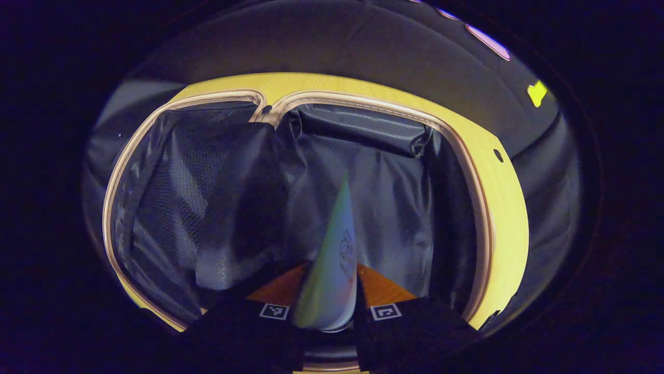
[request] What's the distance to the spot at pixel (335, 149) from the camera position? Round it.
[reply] 20 cm
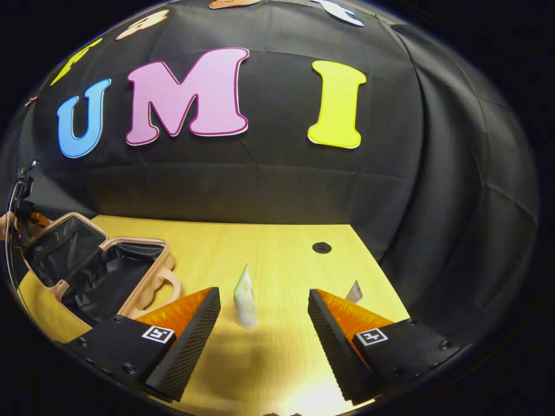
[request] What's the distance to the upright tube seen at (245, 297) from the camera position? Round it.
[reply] 22 cm
